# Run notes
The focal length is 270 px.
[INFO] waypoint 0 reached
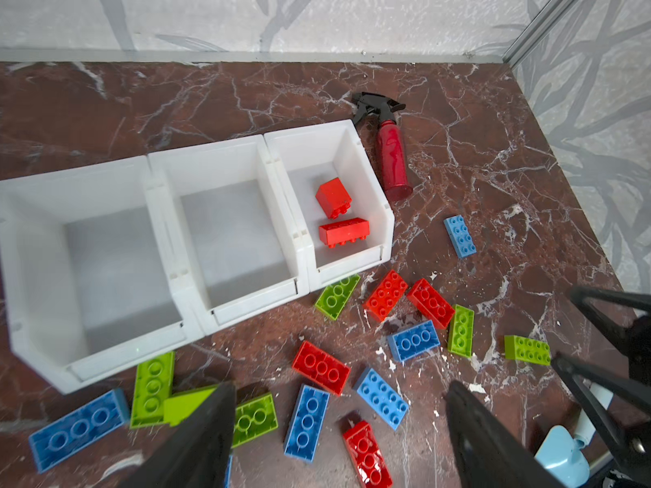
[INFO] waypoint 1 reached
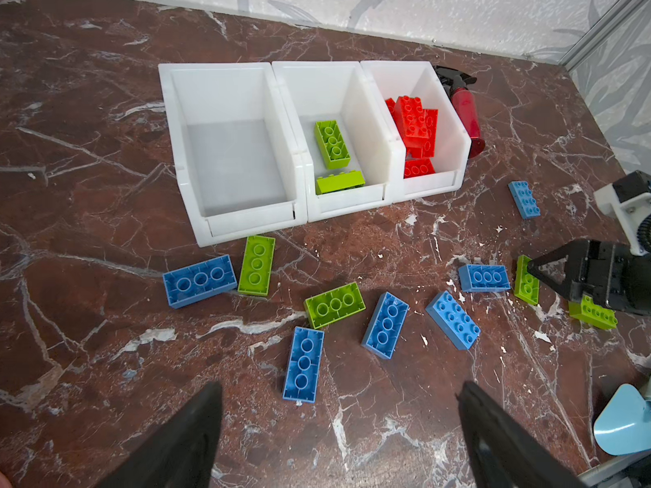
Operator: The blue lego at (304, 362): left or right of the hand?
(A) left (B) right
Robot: (A)
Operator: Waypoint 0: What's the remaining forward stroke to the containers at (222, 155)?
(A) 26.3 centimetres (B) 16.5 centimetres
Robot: (A)
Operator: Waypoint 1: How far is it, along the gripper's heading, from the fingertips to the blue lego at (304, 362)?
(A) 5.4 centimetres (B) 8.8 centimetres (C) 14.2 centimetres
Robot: (C)
